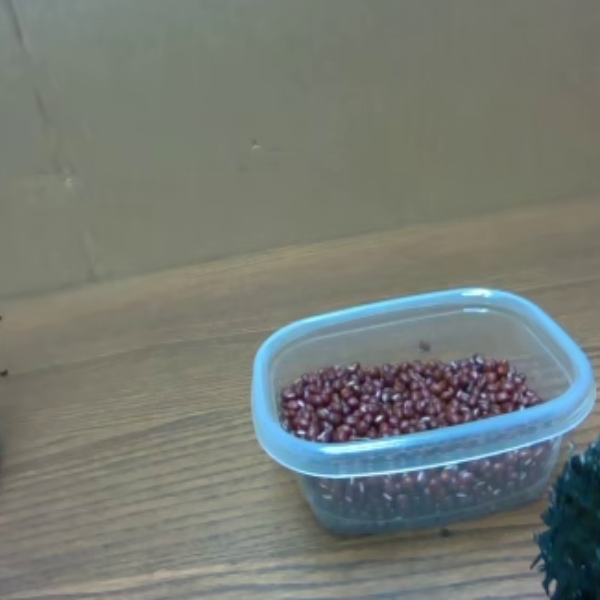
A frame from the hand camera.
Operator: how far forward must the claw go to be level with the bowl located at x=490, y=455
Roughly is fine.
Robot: The approach-axis offset between the TCP and the bowl located at x=490, y=455 is 121 mm.
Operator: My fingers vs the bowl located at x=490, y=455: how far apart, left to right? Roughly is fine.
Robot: The left-right offset of the bowl located at x=490, y=455 with respect to the end effector is 92 mm to the right.
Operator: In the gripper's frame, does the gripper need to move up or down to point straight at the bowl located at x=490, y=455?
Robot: In the gripper's own frame, the vertical direction toward the bowl located at x=490, y=455 is down.
